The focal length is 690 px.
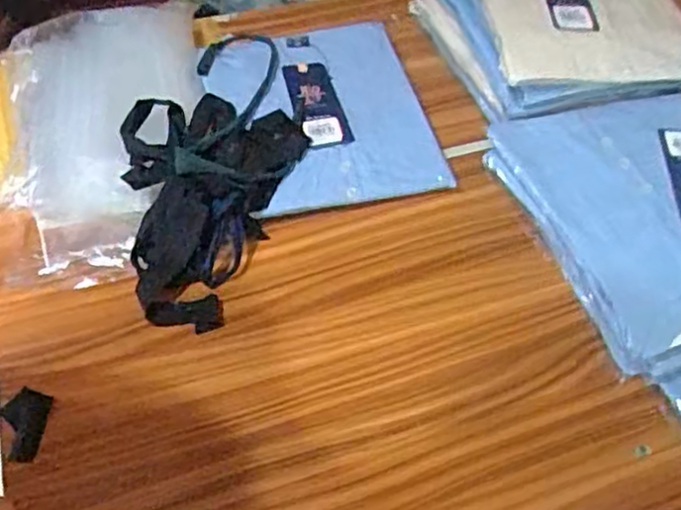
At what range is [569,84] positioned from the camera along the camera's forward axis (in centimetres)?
64.6

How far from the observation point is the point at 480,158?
0.675m

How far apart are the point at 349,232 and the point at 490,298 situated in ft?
0.453

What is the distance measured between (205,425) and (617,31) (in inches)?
20.04

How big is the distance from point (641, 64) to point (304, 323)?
39.9 cm

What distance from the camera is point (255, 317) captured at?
1.888 feet

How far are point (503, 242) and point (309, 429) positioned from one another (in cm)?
24.8

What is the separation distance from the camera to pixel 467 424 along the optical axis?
0.524m

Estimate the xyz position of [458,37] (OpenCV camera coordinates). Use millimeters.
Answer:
(125, -231, 736)

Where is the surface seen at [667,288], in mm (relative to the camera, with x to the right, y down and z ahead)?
(248, 25, 525)

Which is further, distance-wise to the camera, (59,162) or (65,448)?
(59,162)

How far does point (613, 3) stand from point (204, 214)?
44.0 centimetres

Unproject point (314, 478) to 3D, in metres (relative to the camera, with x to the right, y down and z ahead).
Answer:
(-0.019, 0.160, 0.496)

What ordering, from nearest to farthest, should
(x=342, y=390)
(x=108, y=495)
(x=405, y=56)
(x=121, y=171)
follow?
1. (x=108, y=495)
2. (x=342, y=390)
3. (x=121, y=171)
4. (x=405, y=56)

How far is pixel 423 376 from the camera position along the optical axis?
549 mm

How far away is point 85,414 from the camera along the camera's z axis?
520 mm

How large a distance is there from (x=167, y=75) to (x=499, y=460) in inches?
18.64

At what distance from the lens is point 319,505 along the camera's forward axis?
48.4 centimetres

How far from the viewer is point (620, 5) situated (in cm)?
66.7

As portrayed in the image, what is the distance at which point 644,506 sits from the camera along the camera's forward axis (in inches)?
19.36

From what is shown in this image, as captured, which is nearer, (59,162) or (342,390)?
(342,390)

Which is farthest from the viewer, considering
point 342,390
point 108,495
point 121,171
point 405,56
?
point 405,56

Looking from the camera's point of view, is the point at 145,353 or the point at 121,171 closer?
the point at 145,353
